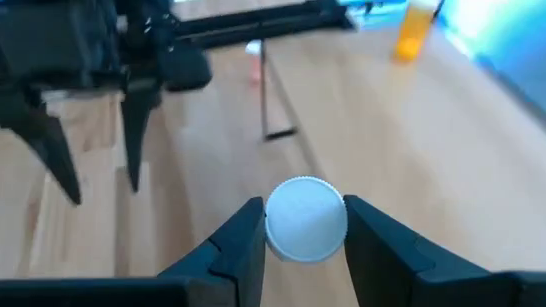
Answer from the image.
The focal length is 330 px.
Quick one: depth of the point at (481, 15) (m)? 2.129 m.
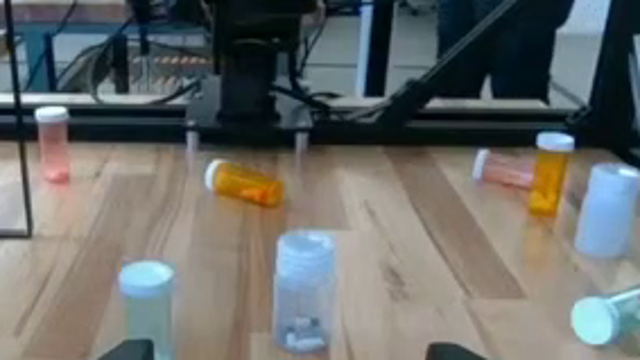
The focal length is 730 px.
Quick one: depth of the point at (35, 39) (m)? 1.681 m.
